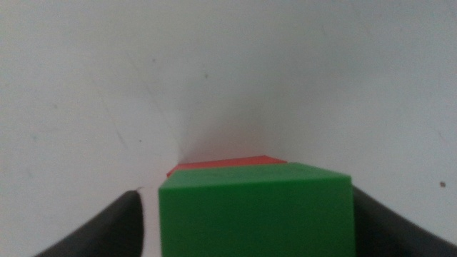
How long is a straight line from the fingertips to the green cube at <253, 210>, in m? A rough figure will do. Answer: I estimate 0.03 m.
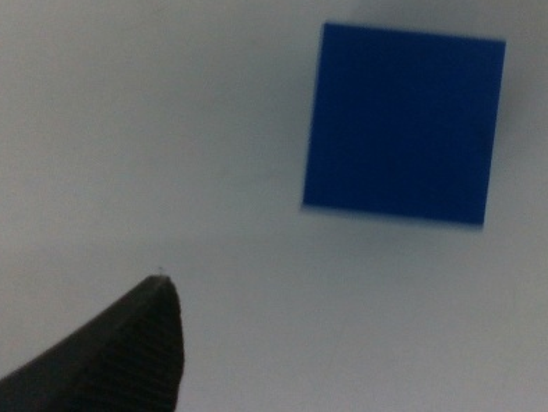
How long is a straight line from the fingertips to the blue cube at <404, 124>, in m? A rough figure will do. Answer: I estimate 0.06 m.
